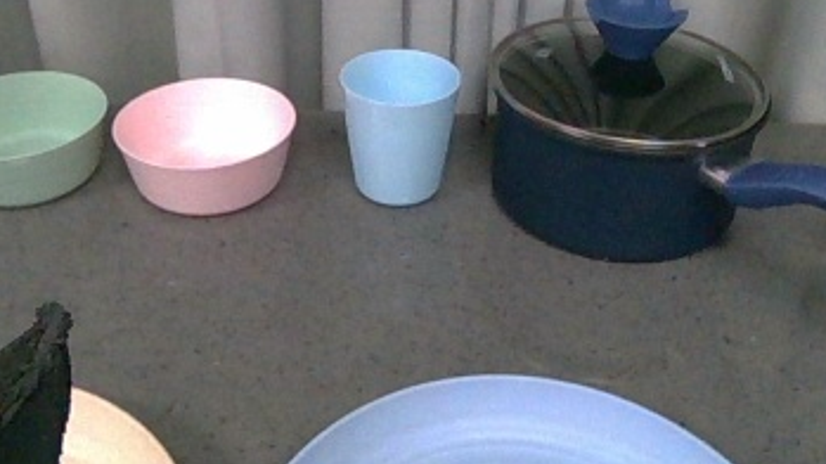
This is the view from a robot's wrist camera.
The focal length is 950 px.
Q1. What's the left-right separation from the fingertips to the dark-blue lidded saucepan located at (623, 164)?
A1. right by 5.1 inches

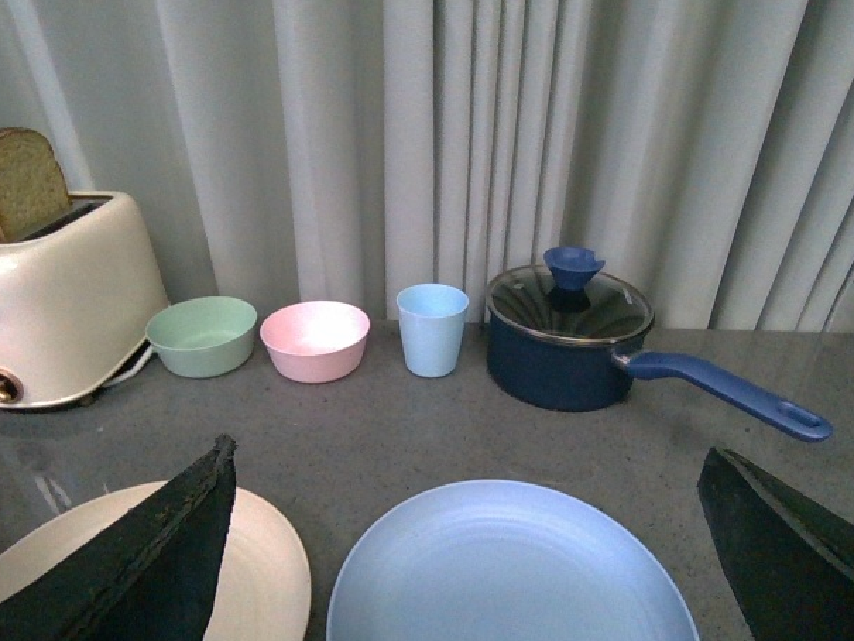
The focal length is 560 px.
Q2. What's the left-right separation from the fingertips to the light blue plate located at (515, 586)?
A2. right by 2.3 inches

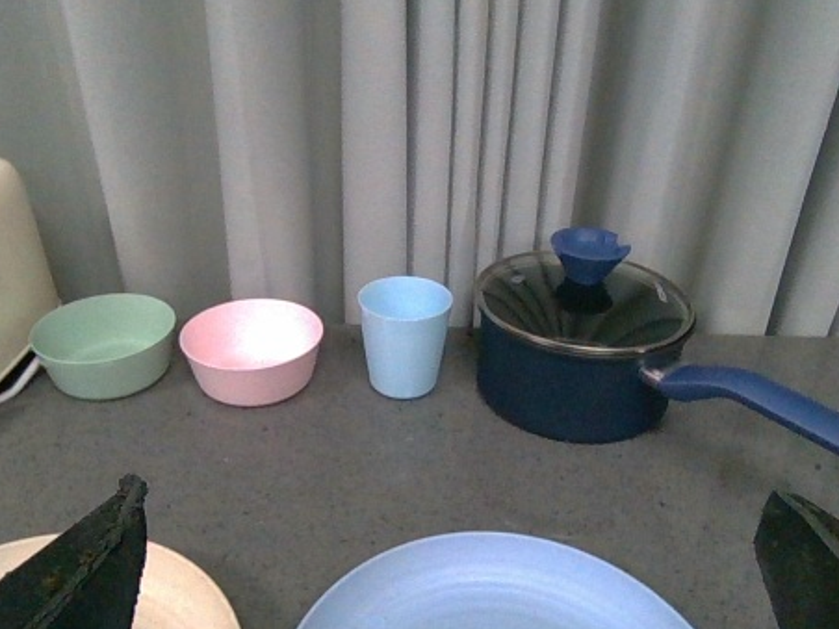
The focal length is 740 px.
Q3. What's the left-right separation from the fingertips to the long handle?
A3. right by 9.3 inches

